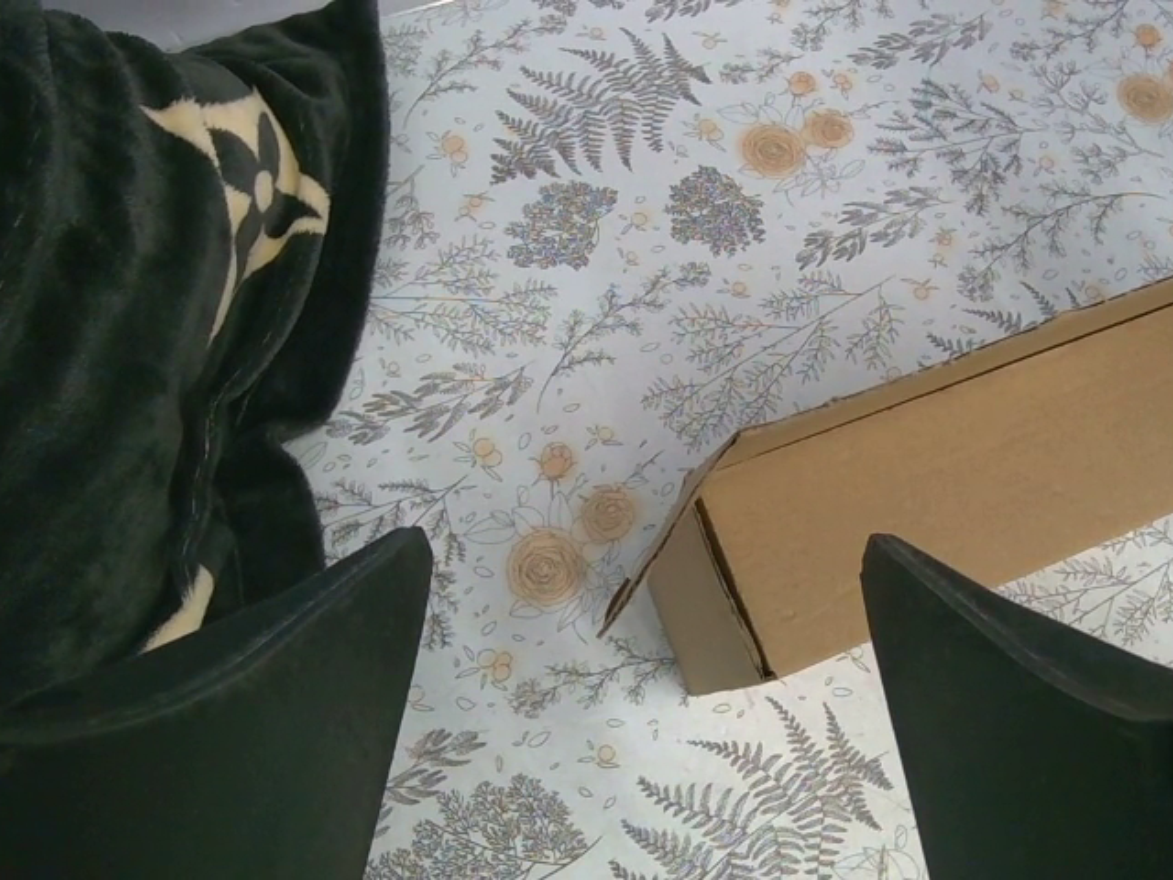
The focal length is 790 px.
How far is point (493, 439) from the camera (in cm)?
41.4
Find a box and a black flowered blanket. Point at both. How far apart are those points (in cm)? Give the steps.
Box: at (1016, 453), depth ≈ 23.4 cm
Black flowered blanket: at (131, 191), depth ≈ 31.3 cm
Gap in the image plane ≈ 33.6 cm
Depth gap = 31.3 - 23.4 = 7.9 cm
Total distance = √(gap in the image plane² + depth gap²) = √(33.6² + 7.9²) = 34.5 cm
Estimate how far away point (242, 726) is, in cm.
8.2
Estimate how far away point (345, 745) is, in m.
0.109
